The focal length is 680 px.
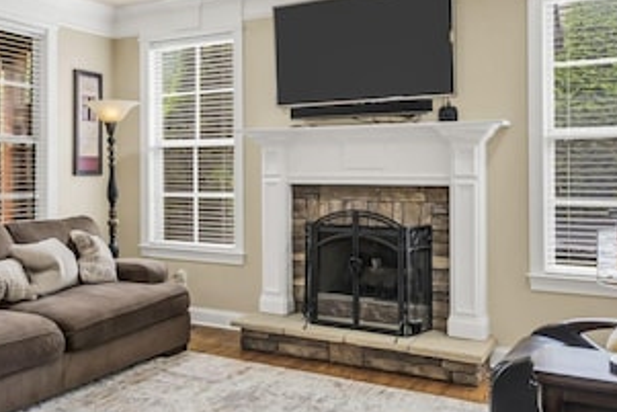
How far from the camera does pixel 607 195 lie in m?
4.37

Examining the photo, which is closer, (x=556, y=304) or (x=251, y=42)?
(x=556, y=304)

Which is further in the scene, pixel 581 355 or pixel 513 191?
pixel 513 191

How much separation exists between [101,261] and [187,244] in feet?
3.70

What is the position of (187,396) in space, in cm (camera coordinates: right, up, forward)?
(-70, -108, 391)

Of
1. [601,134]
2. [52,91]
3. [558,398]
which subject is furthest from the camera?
[52,91]

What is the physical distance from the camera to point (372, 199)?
492 centimetres

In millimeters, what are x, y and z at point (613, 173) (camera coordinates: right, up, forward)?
(1820, 210, 4344)

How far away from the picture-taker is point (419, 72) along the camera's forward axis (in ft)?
15.3

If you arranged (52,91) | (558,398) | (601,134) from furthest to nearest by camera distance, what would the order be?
(52,91) > (601,134) > (558,398)

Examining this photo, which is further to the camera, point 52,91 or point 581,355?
point 52,91

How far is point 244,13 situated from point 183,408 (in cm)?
307

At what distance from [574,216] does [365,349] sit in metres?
1.55

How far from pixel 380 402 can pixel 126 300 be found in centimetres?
164

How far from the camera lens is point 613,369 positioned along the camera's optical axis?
2510mm

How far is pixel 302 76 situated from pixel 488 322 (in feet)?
6.99

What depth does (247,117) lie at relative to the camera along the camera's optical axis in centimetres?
540

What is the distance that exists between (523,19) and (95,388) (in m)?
3.49

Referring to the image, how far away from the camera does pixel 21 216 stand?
5.17 m

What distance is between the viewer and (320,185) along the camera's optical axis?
508cm

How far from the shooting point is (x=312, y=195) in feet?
16.8

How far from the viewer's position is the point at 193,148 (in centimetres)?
569

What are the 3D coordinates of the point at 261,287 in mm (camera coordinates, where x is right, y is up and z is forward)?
(-388, -636, 5402)
